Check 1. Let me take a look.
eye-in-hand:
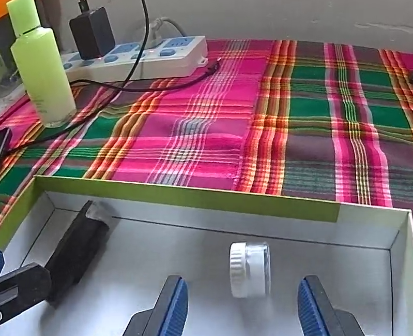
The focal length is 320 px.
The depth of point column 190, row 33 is 0.524 metres.
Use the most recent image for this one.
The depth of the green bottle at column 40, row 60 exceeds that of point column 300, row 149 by 0.056 metres.
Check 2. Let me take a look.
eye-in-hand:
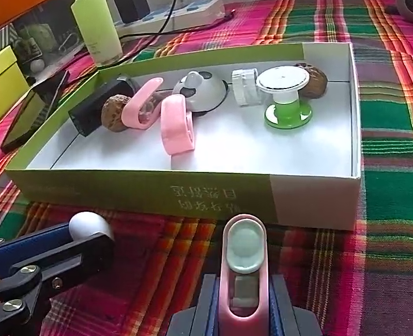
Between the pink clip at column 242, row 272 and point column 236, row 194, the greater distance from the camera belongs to point column 236, row 194.
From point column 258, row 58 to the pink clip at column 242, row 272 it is 0.188 metres.
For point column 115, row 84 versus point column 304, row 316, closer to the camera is point column 304, row 316.
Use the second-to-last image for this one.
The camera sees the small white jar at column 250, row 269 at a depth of 0.138 metres.
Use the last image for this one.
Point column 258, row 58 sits 0.245 metres from the camera.
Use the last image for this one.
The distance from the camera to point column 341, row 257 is 0.129 metres.
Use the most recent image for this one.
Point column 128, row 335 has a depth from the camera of 0.131 metres.
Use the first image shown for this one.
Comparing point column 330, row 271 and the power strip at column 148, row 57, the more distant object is the power strip at column 148, row 57.
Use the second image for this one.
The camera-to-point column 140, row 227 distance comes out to 0.179 metres.
